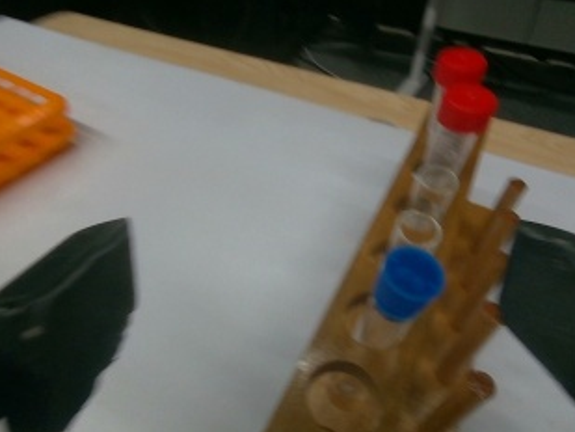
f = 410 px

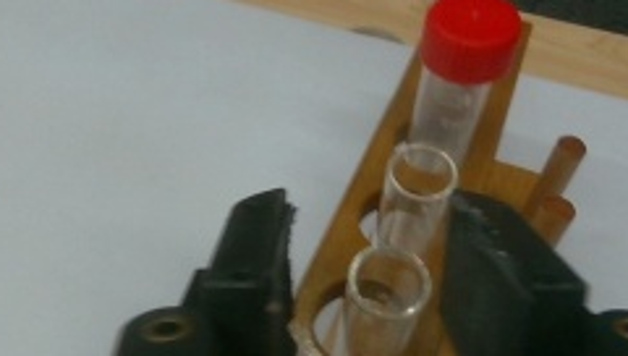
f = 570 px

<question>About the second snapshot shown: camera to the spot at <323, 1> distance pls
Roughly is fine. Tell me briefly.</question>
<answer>Depth: 41cm.</answer>
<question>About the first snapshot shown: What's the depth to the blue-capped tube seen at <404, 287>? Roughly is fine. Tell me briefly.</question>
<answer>Depth: 11cm.</answer>
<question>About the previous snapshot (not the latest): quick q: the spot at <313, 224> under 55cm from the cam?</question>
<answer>Yes</answer>
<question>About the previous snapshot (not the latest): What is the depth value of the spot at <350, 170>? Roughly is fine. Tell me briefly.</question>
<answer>Close to 33cm.</answer>
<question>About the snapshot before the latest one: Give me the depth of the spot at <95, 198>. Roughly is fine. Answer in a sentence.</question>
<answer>The spot at <95, 198> sits about 31cm away.</answer>
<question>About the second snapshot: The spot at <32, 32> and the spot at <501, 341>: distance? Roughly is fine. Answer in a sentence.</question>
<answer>I'd say 35cm.</answer>
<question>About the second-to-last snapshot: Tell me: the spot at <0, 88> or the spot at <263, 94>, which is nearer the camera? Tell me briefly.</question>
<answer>The spot at <0, 88>, I think.</answer>
